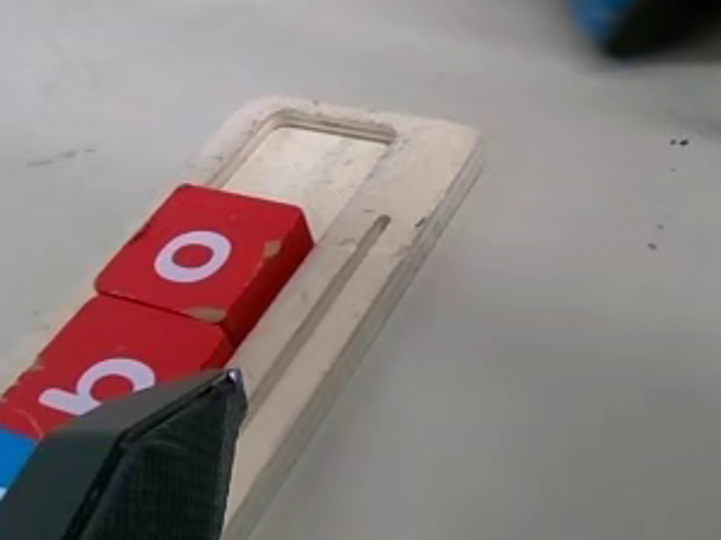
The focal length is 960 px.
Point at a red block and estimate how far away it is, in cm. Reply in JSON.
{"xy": [116, 348], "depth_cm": 16.7}
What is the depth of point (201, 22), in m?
0.258
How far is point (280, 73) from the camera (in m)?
0.237
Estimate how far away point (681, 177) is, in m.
0.194
